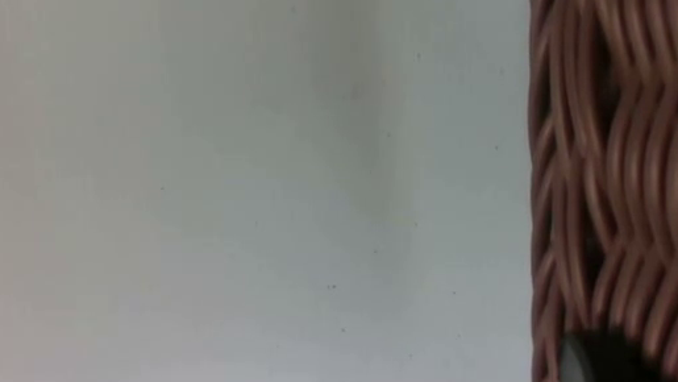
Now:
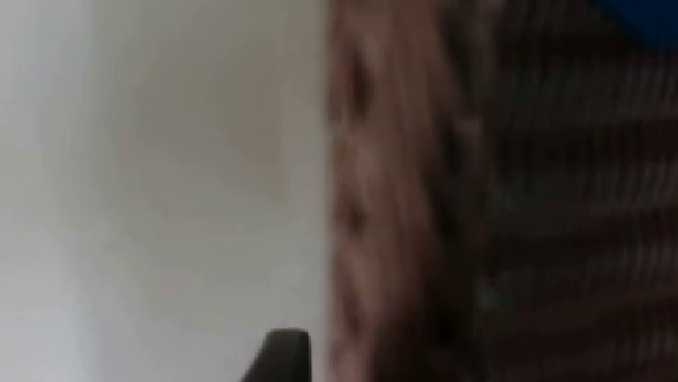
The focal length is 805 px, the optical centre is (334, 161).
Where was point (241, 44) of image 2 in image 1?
[229, 98]
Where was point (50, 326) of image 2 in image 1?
[127, 236]
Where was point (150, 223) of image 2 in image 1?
[179, 188]
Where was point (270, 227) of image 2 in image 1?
[243, 196]
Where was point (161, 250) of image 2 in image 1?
[184, 203]
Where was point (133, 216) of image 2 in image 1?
[170, 184]
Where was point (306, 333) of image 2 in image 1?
on the gripper
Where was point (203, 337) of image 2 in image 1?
[205, 253]
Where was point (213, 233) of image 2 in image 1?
[212, 197]
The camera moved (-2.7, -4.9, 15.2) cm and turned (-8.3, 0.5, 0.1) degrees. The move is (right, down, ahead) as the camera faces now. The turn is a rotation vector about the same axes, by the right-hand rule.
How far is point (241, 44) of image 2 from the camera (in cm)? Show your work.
Match in image 1: (229, 98)
Lens distortion: small
Corrected for the turn = (229, 98) rotated by (8.3, -0.5, -0.1) degrees = (219, -21)
Shift in y = -21 − 44 = -65 px
Pixels from centre = -21 − 161 = -182 px
Depth = (focal length × move down − pixels from centre × move ahead) ÷ shift = (805 × (-4.9) − (-182) × 15.2) ÷ (-65) = (-3944.5 − (-2766.4)) ÷ (-65) = -1178.1 ÷ (-65) = 18.1 cm
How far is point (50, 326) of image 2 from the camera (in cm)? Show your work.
Match in image 1: (127, 236)
Lens distortion: small
Corrected for the turn = (127, 236) rotated by (8.3, -0.5, -0.1) degrees = (120, 120)
Shift in y = 120 − 326 = -206 px
Pixels from centre = 120 − 161 = -41 px
Depth = (focal length × move down − pixels from centre × move ahead) ÷ shift = (805 × (-4.9) − (-41) × 15.2) ÷ (-206) = (-3944.5 − (-623.2)) ÷ (-206) = -3321.3 ÷ (-206) = 16.1 cm
